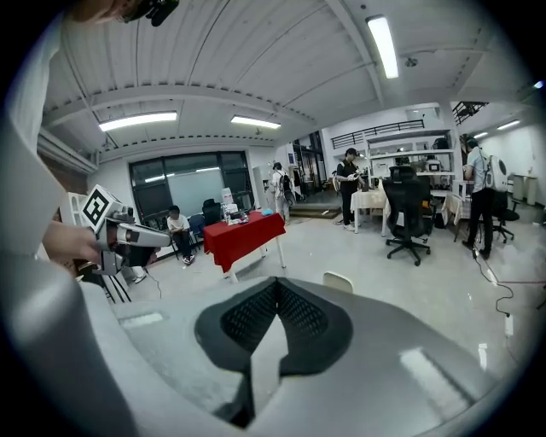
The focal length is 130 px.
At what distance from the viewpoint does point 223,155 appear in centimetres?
390.0

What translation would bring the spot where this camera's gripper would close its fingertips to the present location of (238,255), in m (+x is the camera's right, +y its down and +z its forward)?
(-0.376, 0.350, 1.145)

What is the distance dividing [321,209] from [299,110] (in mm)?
2852

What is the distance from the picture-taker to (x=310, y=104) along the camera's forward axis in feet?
8.002

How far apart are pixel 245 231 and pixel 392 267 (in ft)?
5.765

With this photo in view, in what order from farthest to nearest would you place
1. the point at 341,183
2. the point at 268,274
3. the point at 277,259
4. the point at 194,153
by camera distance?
the point at 194,153 → the point at 341,183 → the point at 277,259 → the point at 268,274

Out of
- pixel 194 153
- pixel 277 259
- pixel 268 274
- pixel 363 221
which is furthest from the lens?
pixel 194 153

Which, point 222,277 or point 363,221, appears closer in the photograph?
point 222,277

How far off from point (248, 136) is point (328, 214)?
349.8cm

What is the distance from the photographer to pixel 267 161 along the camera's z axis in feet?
15.069

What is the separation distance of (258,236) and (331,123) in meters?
3.789

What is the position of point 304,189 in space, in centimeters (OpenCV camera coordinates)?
(124.5, -116.3, 566.8)

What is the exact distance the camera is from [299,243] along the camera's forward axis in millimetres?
2371

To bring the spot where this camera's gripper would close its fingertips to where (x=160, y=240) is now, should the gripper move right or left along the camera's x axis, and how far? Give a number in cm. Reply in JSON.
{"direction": "left", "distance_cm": 20.6}

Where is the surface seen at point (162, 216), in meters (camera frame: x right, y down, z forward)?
(-3.042, 0.015, 2.811)

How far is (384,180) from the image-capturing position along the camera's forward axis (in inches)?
48.68

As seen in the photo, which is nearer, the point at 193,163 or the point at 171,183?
the point at 171,183

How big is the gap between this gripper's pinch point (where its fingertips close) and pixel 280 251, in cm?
164.3

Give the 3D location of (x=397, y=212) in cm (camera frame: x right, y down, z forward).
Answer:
(141.6, -3.4, 119.5)

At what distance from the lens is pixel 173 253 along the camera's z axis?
9.148ft

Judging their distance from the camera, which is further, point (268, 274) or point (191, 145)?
point (191, 145)

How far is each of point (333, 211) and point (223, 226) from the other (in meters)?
3.177

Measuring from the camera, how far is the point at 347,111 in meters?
2.631

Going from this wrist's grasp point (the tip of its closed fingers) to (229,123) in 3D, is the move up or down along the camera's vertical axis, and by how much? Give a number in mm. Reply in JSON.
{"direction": "up", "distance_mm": 2355}

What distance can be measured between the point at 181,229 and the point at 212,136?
2706mm

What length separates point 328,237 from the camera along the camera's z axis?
2348 millimetres

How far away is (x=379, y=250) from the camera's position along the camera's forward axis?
1.563 metres
